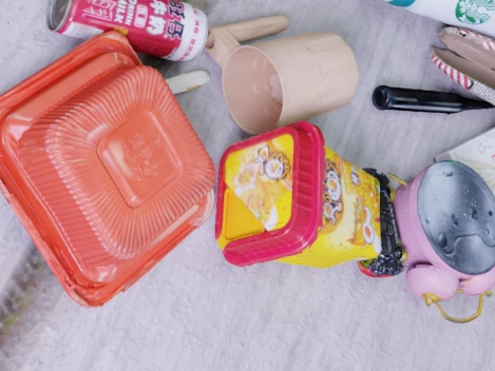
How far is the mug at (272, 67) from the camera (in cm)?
91.7
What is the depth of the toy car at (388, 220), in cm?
93.6
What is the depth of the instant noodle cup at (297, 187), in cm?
85.1
